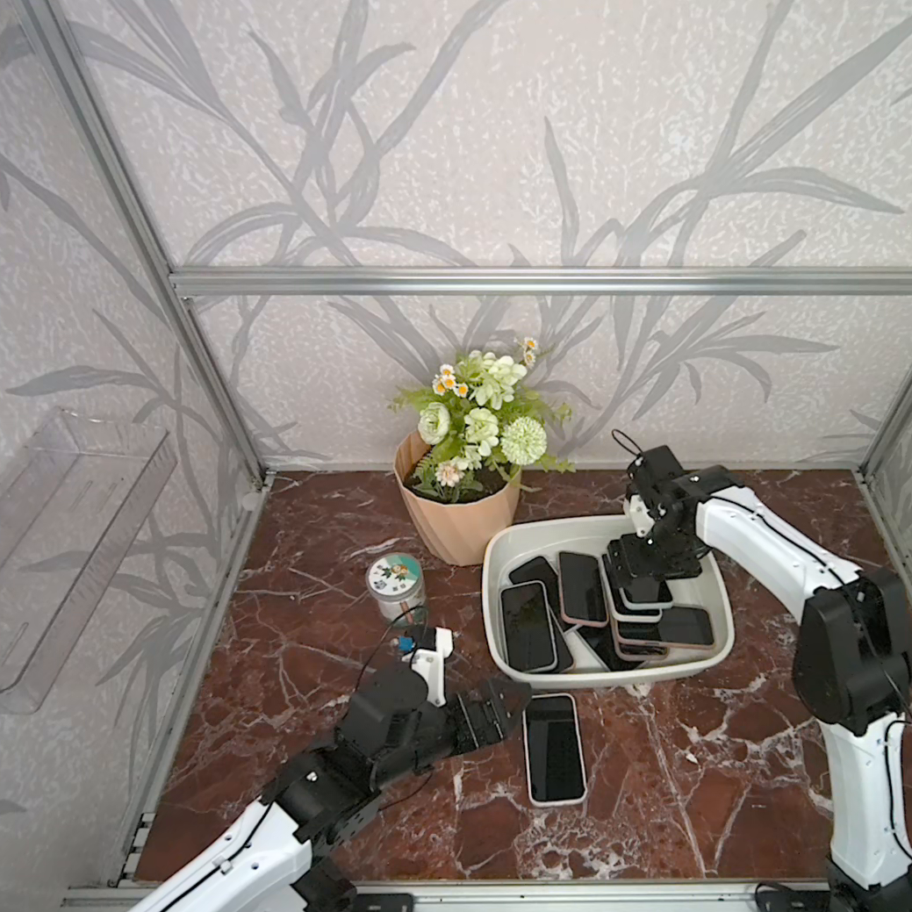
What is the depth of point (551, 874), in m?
0.791
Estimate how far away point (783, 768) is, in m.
0.875
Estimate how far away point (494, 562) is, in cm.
100.2
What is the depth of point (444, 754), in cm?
68.9
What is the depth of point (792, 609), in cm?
61.0
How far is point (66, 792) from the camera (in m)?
0.782
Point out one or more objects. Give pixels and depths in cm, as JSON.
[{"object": "phone with pink case", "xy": [563, 781], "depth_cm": 84.0}, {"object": "round tin with cartoon lid", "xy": [396, 581], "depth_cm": 96.5}, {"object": "beige flower pot", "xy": [449, 534], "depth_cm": 99.1}, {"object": "dark phone back of box", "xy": [537, 569], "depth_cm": 107.5}, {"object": "large phone grey case", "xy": [528, 642], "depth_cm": 97.4}]
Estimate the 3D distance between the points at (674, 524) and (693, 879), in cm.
43.9
